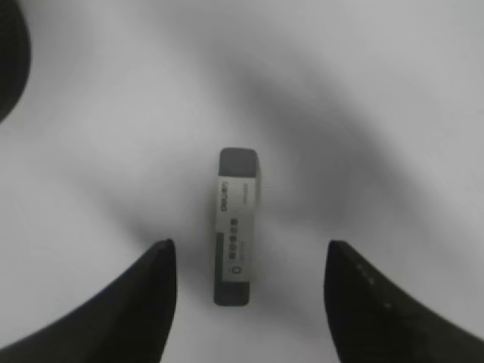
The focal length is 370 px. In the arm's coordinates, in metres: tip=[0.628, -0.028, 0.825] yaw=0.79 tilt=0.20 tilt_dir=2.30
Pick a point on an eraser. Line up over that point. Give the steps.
Eraser: at (237, 228)
Where the gripper would land: (248, 237)
Error right in the picture ≈ -0.005 m
Error up in the picture ≈ 0.004 m
Picture right, in the arm's axes = (cos(yaw), sin(yaw)) = (cos(0.79), sin(0.79)) = (0.704, 0.710)
Picture up, in the arm's axes = (-sin(yaw), cos(yaw)) = (-0.710, 0.704)
Move = error right × picture right + error up × picture up = -0.005 × (0.704, 0.710) + 0.004 × (-0.710, 0.704) = (-0.006, -0.001) m
Goal = tip + move = (0.628, -0.028) + (-0.006, -0.001) = (0.622, -0.029) m
Distance to move = √((-0.006)² + (-0.001)²) = 0.006 m
Already lined up (within 0.02 m)? 0.006 < 0.02, so yes
